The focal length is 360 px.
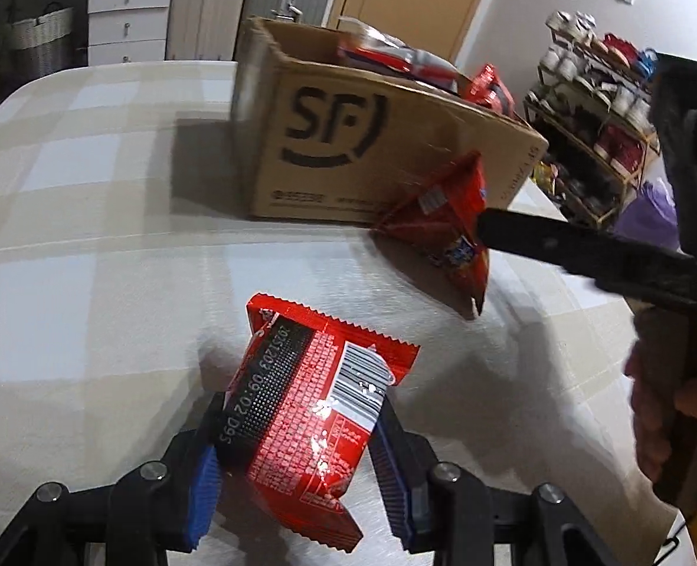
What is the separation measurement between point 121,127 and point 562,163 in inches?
72.46

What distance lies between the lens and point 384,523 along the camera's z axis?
11.0 cm

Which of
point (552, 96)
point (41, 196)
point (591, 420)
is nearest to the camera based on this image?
point (41, 196)

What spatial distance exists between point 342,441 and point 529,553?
0.182 feet

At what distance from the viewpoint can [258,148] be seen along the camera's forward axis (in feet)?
0.554

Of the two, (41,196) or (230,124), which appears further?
(230,124)

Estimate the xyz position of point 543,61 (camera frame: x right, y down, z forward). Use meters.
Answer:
(1.001, -1.104, 1.373)

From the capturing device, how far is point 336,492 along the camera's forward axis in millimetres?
81

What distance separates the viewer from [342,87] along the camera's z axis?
0.497ft

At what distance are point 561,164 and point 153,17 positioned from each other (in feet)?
6.246

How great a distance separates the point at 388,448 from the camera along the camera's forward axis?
86mm

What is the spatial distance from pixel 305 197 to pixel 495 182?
0.126 meters

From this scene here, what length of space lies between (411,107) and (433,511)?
0.171 m

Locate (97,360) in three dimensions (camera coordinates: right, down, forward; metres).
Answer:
(-0.096, 0.029, 0.114)

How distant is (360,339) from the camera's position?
4.29 inches

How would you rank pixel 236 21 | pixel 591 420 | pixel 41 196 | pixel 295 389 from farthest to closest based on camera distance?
pixel 236 21 > pixel 591 420 > pixel 41 196 > pixel 295 389

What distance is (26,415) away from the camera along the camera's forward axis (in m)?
0.088

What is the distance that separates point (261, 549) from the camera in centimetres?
9.3

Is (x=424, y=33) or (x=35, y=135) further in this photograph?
(x=424, y=33)

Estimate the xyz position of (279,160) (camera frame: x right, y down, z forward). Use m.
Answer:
(-0.033, -0.062, 0.174)

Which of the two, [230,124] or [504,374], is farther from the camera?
[230,124]

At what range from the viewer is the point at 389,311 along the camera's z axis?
17.8 cm

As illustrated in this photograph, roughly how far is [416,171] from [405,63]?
77 mm
